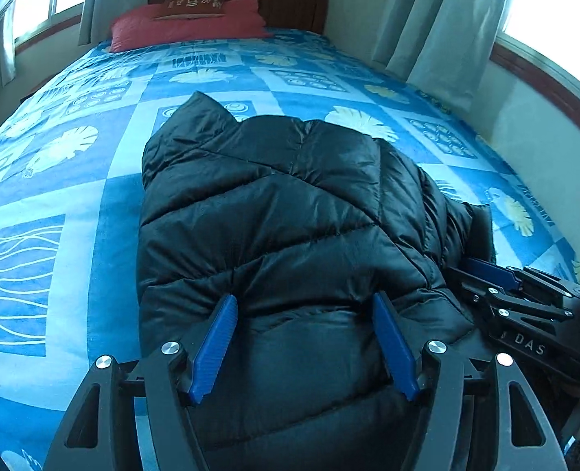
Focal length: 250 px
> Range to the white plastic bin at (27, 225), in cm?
There isn't a white plastic bin in this view.
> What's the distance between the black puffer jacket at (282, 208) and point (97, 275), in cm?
Approximately 15.8 cm
